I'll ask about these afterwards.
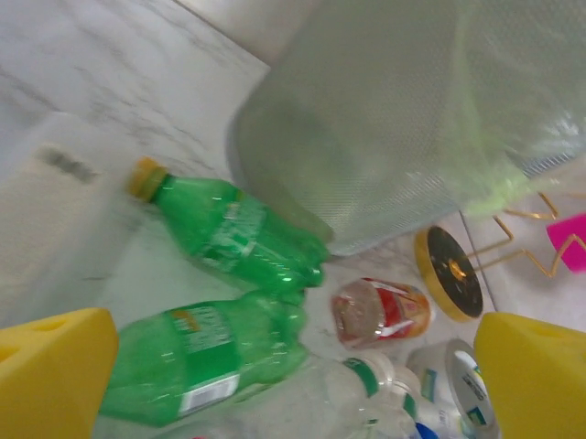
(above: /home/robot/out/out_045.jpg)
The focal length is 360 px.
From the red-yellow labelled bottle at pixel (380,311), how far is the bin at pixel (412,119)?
16.8 cm
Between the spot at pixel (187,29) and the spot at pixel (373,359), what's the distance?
40.4 cm
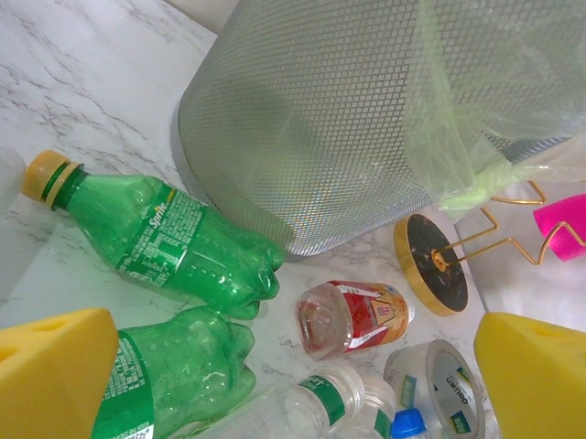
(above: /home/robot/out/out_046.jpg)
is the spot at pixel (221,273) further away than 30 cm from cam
no
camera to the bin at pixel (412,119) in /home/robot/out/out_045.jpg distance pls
23.2 cm
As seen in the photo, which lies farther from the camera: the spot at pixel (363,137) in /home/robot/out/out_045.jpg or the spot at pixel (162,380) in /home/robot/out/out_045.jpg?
the spot at pixel (363,137) in /home/robot/out/out_045.jpg
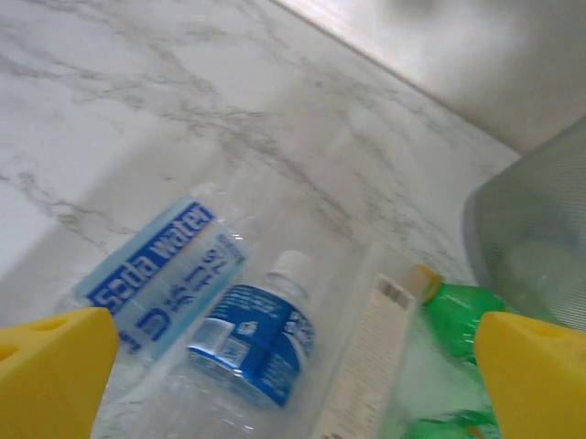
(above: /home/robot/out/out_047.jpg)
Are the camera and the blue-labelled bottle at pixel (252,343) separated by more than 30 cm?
no
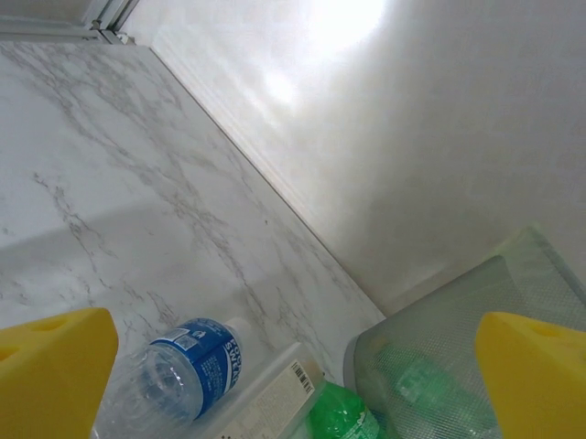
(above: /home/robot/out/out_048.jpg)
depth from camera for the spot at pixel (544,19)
43.4 cm
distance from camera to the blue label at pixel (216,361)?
25.5 cm
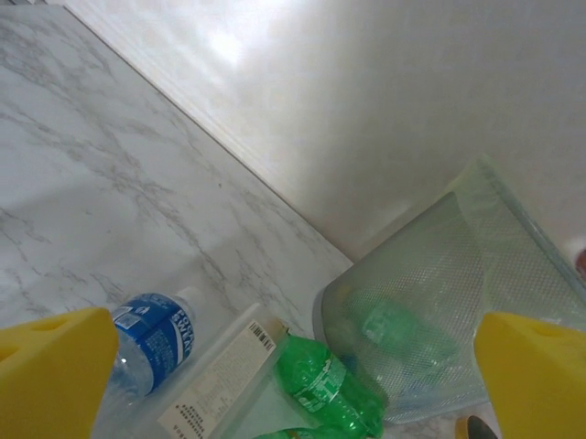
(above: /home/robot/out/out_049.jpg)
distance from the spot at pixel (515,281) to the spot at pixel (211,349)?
27.0 cm
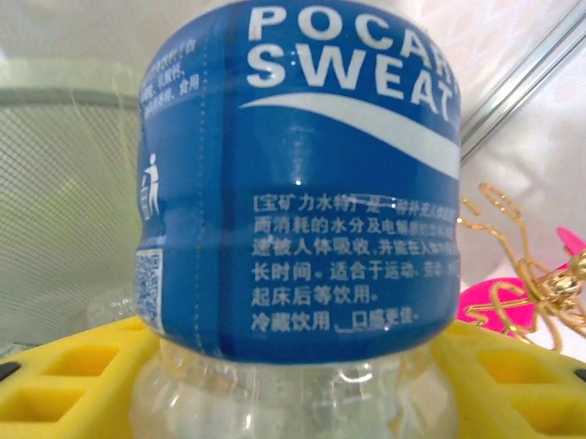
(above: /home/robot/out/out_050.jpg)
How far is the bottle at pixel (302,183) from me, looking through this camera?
5.7 cm
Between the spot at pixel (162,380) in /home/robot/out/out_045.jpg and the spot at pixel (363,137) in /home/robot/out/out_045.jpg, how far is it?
19.6 cm
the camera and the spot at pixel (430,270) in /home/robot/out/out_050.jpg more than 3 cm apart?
yes
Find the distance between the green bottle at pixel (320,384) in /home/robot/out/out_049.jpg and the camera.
35.2 cm
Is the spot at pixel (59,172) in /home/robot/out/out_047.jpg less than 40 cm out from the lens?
yes
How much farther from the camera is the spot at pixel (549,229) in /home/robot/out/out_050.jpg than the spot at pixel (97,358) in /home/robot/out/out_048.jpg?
39.5 cm
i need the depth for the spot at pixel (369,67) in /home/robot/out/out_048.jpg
50.8 cm
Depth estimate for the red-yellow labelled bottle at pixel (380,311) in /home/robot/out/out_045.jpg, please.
31.4 cm
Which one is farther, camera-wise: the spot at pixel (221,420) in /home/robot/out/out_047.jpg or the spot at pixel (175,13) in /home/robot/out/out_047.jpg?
the spot at pixel (175,13) in /home/robot/out/out_047.jpg
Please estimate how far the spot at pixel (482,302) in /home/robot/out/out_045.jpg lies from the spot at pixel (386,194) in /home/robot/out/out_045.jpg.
39.6 cm
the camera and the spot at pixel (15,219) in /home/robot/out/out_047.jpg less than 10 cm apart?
no
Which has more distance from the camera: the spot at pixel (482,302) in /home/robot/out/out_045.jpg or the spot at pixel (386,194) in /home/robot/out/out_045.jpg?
the spot at pixel (482,302) in /home/robot/out/out_045.jpg
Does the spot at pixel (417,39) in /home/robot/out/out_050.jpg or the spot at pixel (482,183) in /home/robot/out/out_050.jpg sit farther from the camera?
the spot at pixel (482,183) in /home/robot/out/out_050.jpg
